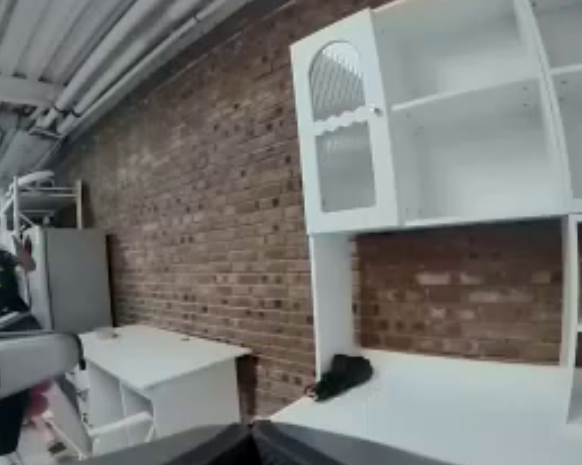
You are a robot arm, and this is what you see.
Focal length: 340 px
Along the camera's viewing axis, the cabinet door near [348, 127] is 995 mm out.
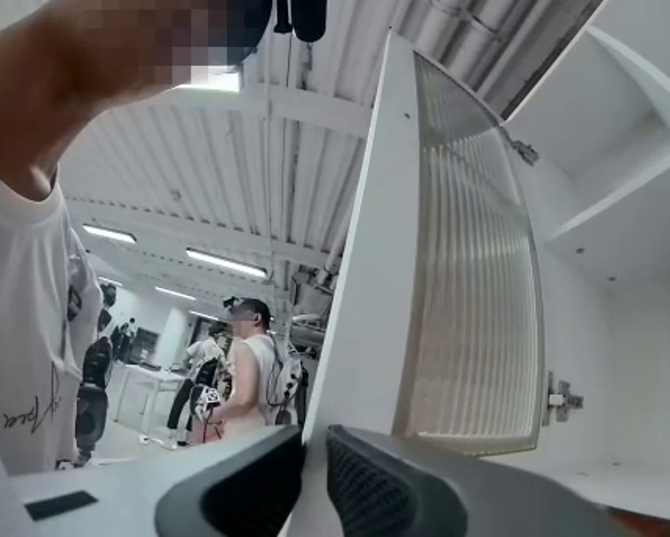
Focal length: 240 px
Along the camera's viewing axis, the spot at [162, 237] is 3141 mm out.
